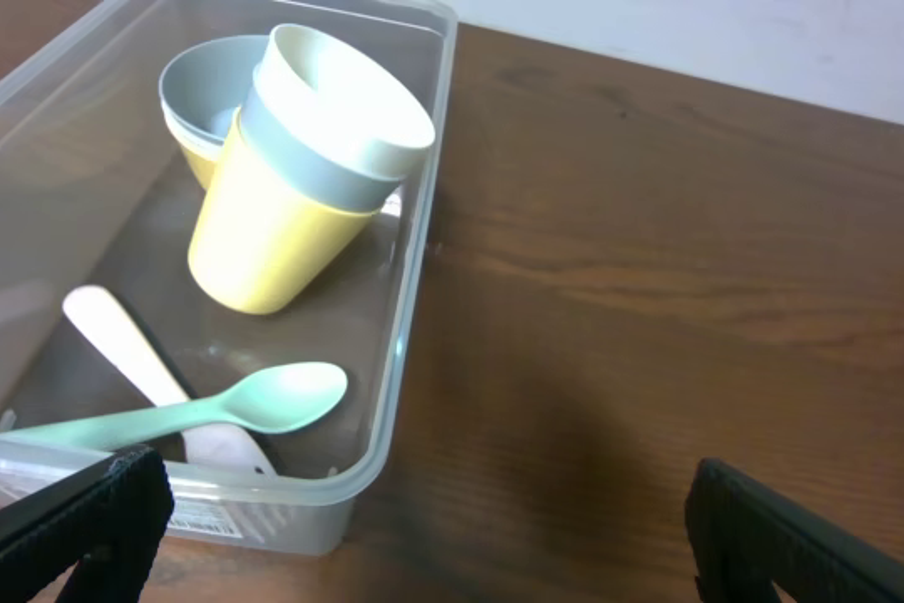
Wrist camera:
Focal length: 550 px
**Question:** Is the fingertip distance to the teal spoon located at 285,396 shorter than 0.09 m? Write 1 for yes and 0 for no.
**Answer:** 0

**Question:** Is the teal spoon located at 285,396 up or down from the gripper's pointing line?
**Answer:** down

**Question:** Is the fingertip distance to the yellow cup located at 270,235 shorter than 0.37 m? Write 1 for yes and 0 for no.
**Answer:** 1

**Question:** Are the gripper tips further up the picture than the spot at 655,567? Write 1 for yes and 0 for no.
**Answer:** 1

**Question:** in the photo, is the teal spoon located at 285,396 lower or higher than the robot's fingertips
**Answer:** higher

